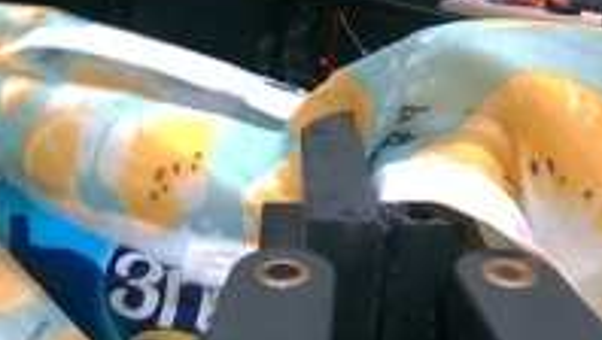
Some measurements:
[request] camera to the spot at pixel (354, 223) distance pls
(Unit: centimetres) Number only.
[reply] 8.1
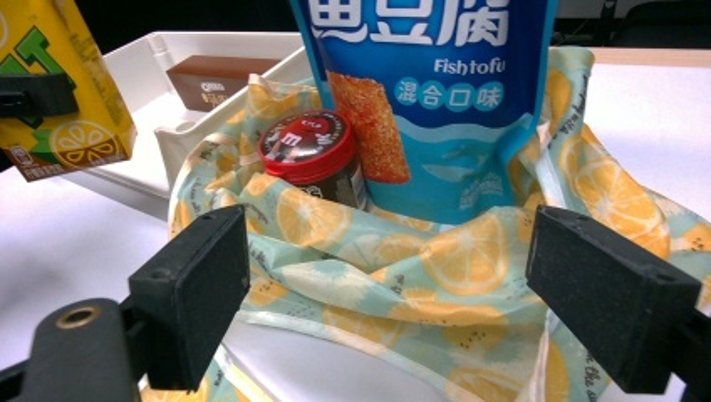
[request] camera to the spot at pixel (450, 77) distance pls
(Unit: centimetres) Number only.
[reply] 19.0
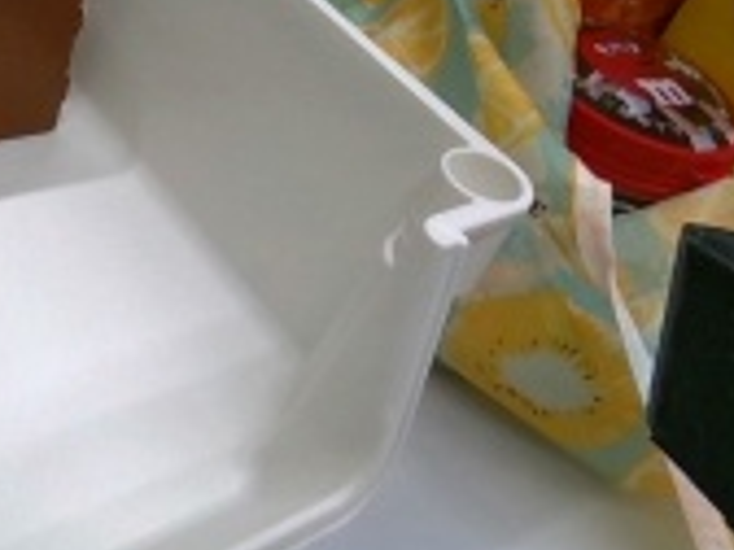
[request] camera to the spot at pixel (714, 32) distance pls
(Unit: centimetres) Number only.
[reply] 28.4
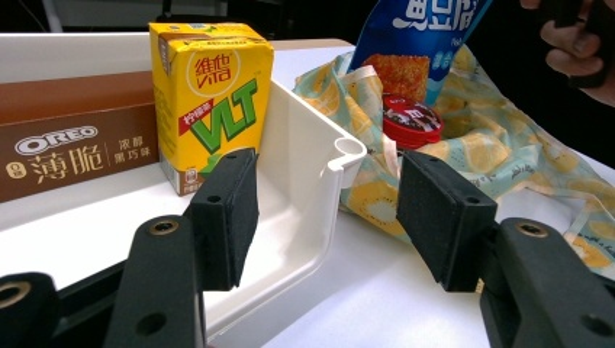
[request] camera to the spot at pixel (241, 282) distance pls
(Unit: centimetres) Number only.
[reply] 18.8
